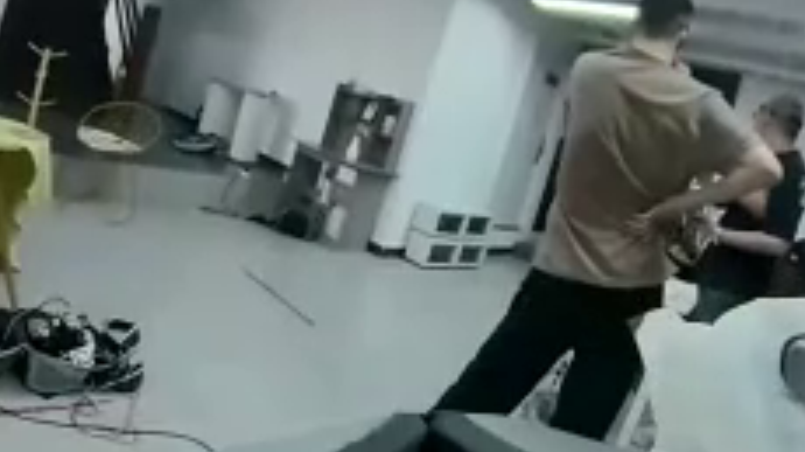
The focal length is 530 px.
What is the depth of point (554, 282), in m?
1.40
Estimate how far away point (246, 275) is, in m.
3.04
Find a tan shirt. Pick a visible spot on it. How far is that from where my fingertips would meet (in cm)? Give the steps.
Where the fingertips would meet: at (460, 401), depth: about 11.0 cm
Tan shirt: at (649, 127), depth: about 130.4 cm
Ahead = object depth - fingertip depth = 130.4 - 11.0 = 119.4 cm
Right of the fingertips: about 57.5 cm
Down from the fingertips: about -13.3 cm
Distance = sqrt(ahead^2 + right^2 + down^2) = sqrt(119.4^2 + 57.5^2 + (-13.3)^2) = 133.2 cm
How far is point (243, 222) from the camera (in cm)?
409.9
